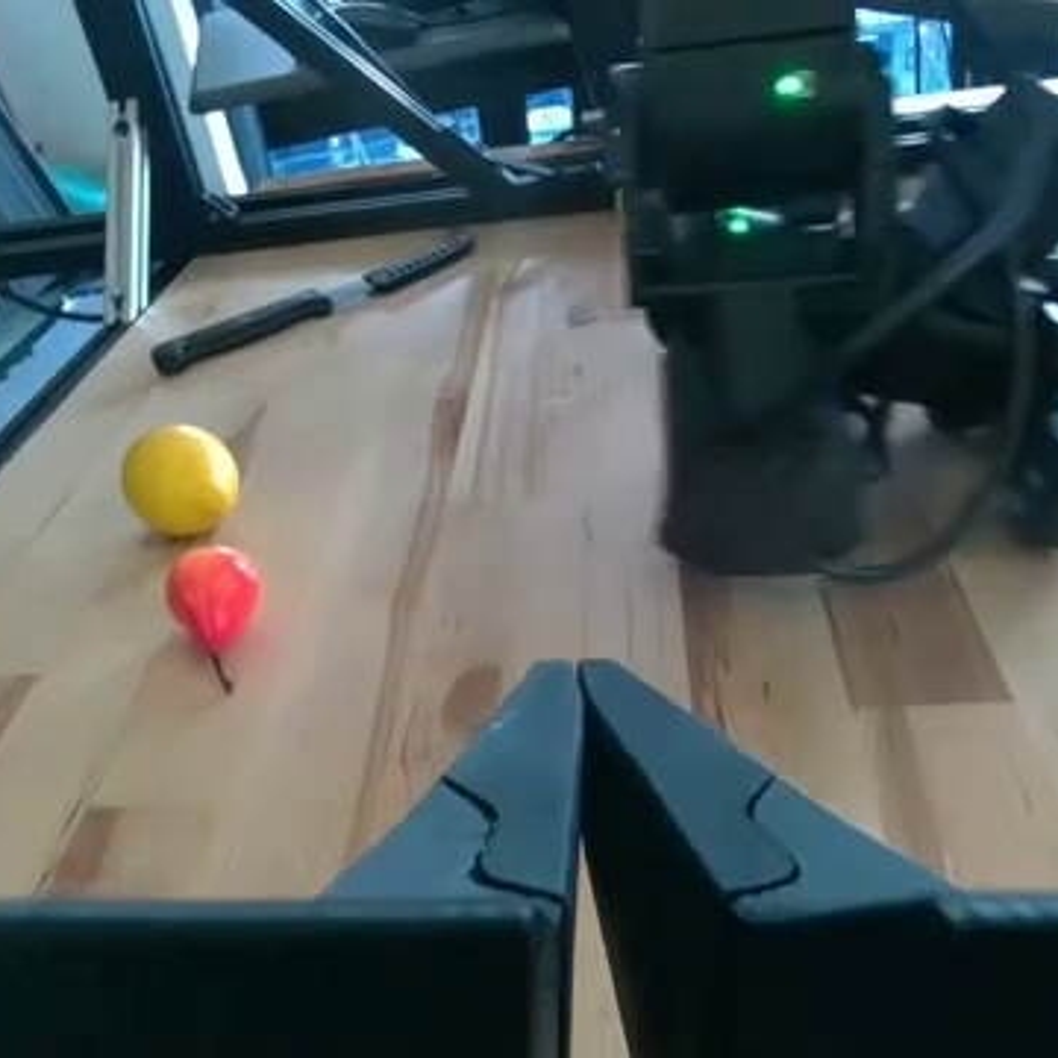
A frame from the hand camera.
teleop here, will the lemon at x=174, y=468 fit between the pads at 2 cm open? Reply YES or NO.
NO
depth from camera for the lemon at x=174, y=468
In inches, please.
14.5 in
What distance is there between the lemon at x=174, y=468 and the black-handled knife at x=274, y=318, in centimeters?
20.1 cm
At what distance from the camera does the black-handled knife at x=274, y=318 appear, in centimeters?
54.4 cm
